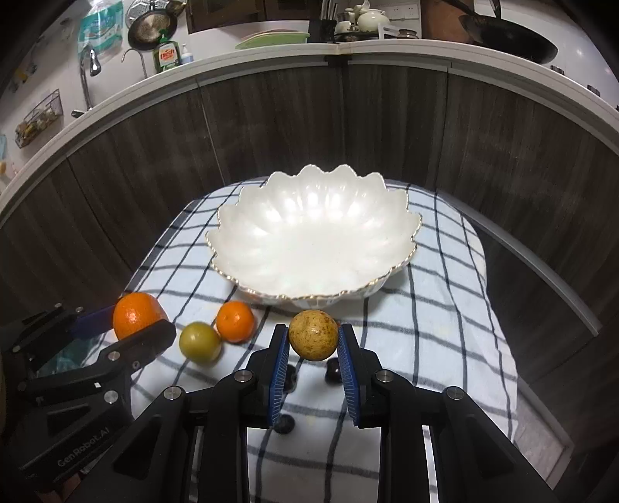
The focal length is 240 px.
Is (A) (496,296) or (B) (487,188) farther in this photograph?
(A) (496,296)

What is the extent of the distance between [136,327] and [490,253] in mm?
658

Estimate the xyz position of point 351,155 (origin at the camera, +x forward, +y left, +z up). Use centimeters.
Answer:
(78.2, -13.7, 39.6)

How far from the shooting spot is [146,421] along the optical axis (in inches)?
1.89

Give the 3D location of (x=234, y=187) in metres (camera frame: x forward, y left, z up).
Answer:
(0.525, 0.187, 0.188)

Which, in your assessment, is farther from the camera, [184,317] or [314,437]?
[184,317]

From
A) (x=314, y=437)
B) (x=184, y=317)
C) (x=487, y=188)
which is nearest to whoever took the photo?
(x=314, y=437)

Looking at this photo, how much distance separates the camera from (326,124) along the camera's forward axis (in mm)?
692

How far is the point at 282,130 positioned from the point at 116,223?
0.563 m

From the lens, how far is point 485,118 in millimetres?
322

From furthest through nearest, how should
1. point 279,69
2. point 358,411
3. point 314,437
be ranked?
1. point 279,69
2. point 314,437
3. point 358,411

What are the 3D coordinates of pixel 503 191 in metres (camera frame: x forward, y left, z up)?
(0.373, -0.412, 0.162)

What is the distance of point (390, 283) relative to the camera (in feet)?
0.978

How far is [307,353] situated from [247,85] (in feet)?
2.203

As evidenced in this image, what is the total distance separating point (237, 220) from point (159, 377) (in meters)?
0.256

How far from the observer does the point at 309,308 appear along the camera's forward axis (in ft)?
0.784

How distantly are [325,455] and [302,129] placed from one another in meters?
0.785

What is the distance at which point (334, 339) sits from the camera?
0.112 m

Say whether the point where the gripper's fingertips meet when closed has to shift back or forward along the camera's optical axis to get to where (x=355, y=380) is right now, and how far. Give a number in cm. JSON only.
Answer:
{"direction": "back", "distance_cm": 5.2}

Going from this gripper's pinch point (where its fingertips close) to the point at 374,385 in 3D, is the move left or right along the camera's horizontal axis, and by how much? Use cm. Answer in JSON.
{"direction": "right", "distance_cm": 2.0}

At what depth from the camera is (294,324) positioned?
4.60 inches

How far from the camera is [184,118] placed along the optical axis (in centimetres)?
45.7

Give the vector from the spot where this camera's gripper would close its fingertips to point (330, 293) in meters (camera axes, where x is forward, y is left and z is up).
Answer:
(0.162, -0.020, 0.004)

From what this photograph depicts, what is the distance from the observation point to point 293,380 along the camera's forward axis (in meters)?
0.213

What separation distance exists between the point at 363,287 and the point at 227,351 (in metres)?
0.170

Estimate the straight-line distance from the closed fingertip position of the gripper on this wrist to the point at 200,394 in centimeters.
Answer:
7.3

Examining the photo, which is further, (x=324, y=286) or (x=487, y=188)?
(x=487, y=188)
